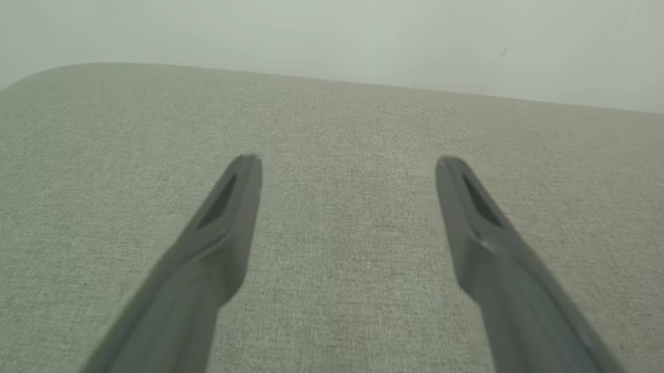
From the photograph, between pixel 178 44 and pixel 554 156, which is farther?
pixel 178 44

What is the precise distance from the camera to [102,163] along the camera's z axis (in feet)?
1.005

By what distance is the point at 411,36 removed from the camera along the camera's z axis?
621mm

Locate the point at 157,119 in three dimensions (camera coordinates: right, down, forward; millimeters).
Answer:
(-144, -56, 360)

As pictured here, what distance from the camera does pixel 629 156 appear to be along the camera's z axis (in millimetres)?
366

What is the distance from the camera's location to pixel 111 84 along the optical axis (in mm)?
420

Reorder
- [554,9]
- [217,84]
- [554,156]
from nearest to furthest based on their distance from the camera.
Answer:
[554,156]
[217,84]
[554,9]

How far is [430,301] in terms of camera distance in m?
0.231

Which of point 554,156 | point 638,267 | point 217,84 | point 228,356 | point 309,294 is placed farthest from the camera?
point 217,84

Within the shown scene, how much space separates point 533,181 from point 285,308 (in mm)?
207

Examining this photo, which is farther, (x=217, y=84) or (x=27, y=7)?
(x=27, y=7)

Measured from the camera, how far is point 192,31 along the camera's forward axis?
620 millimetres

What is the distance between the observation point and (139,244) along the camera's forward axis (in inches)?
9.75

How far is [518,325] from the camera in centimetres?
6.8

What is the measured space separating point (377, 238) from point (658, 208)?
0.697ft

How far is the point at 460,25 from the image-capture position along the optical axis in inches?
24.04

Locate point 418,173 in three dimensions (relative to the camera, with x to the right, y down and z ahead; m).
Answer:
(0.063, -0.010, 0.316)

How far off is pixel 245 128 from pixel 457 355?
23.2 cm

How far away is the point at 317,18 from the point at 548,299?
1.970 ft

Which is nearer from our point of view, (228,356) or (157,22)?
(228,356)

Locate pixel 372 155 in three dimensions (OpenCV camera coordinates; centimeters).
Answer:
(3.2, -2.4, 33.0)

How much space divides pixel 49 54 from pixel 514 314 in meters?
0.765

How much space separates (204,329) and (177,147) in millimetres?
270
